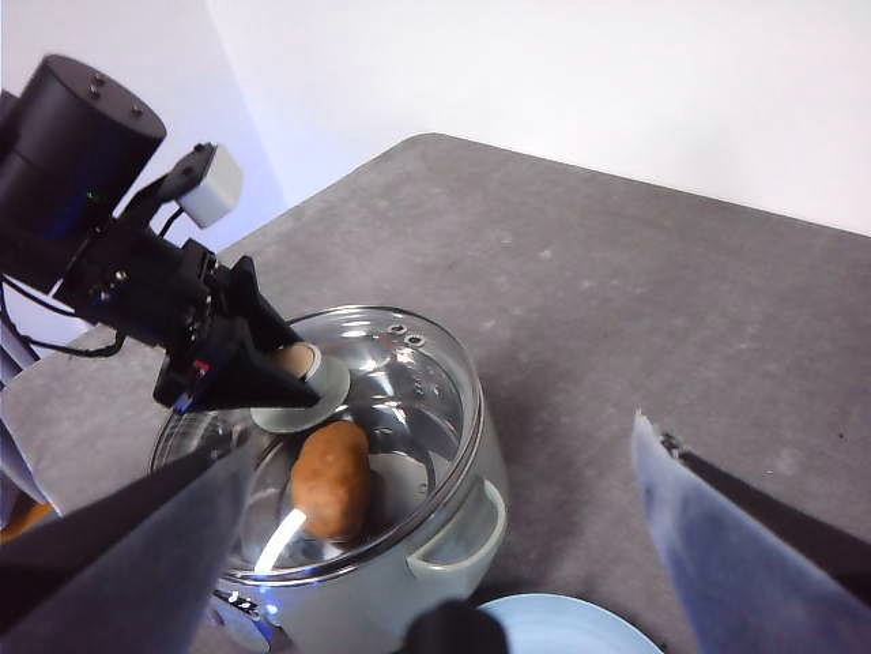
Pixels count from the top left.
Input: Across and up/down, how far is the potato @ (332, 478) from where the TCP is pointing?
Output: 82 mm left, then 193 mm down.
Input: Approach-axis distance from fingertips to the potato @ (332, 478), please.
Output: 259 mm.
